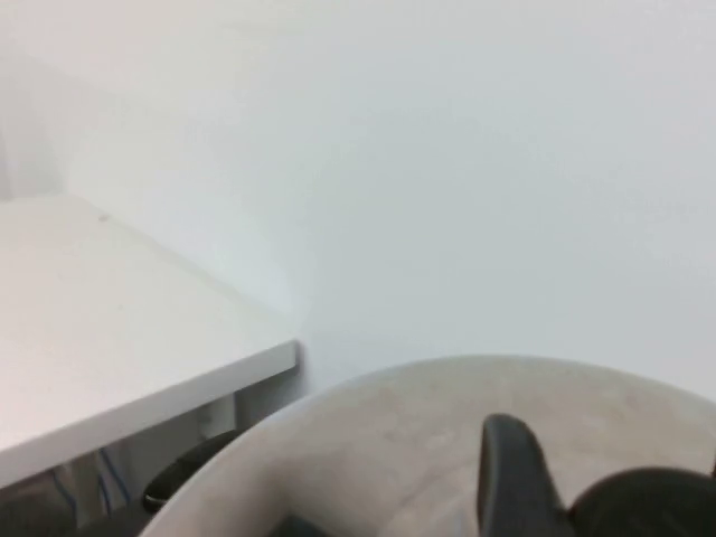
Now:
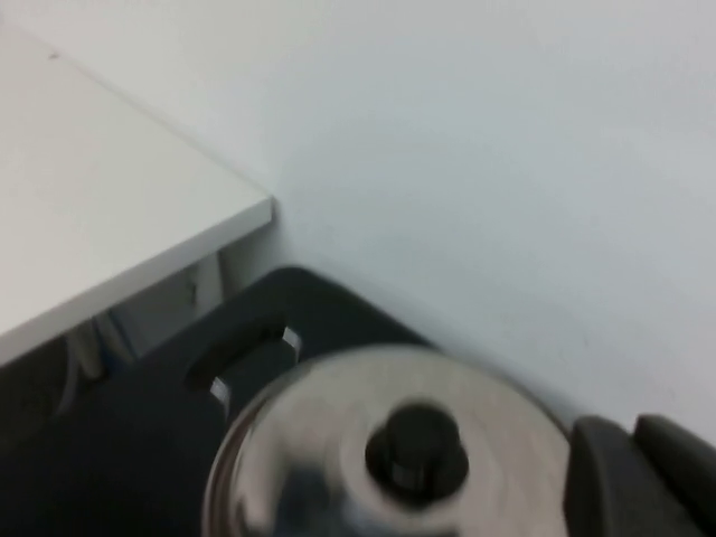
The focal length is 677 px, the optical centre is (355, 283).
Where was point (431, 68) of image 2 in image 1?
[461, 174]
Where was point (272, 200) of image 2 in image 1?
[296, 343]
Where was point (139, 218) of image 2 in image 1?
[149, 355]
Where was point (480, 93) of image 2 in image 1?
[516, 193]
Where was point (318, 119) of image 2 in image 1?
[345, 246]
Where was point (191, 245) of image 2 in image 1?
[201, 384]
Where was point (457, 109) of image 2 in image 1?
[491, 214]
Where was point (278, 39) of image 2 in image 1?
[307, 167]
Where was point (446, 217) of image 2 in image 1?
[484, 345]
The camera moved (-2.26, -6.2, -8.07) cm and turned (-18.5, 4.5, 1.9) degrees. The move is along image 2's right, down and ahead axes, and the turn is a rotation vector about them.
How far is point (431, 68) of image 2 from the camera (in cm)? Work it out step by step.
Match in image 1: (461, 174)
Lens distortion: small
Corrected for the turn = (461, 174) rotated by (18.5, -4.5, -1.9) degrees = (408, -72)
Parallax in y = -72 - 68 = -140 px
Pixels from centre = -72 - 283 = -355 px
Depth = (focal length * move down - pixels from centre * move ahead) / parallax = (677 * (-6.2) - (-355) * (-8.07)) / (-140) = (-4197.4 - 2864.85) / (-140) = -7062.25 / (-140) = 50.4 cm
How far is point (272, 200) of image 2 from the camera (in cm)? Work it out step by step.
Match in image 1: (296, 343)
Lens distortion: small
Corrected for the turn = (296, 343) rotated by (18.5, -4.5, -1.9) degrees = (238, 124)
Parallax in y = 124 - 200 = -76 px
Pixels from centre = 124 - 283 = -159 px
Depth = (focal length * move down - pixels from centre * move ahead) / parallax = (677 * (-6.2) - (-159) * (-8.07)) / (-76) = (-4197.4 - 1283.13) / (-76) = -5480.53 / (-76) = 72.1 cm
